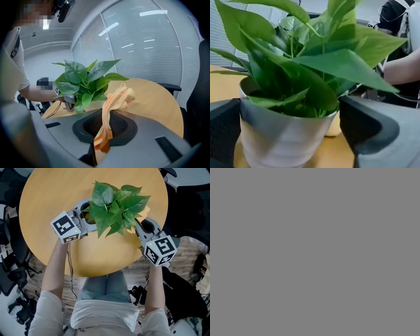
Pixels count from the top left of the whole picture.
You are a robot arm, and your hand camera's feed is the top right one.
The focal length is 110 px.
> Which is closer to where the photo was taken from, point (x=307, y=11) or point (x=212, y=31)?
point (x=212, y=31)
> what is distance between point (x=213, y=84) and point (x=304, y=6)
324.5 cm
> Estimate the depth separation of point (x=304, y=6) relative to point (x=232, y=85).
235.9 cm
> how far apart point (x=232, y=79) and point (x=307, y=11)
302.8 cm
